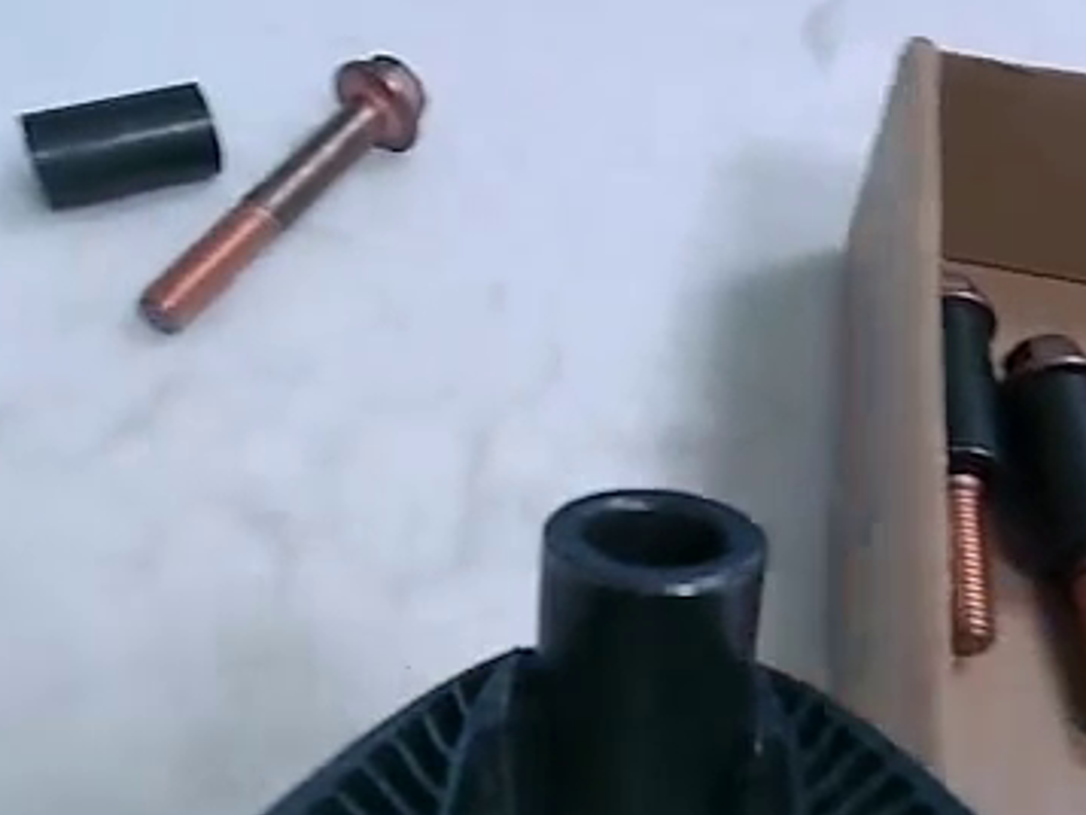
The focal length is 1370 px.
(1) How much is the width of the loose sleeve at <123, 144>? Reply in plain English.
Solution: About 1.9 centimeters across.
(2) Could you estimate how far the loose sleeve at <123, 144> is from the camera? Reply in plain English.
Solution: I'd say 27.3 centimeters.
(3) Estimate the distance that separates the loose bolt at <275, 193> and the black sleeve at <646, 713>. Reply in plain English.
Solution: Just about 18.5 centimeters.
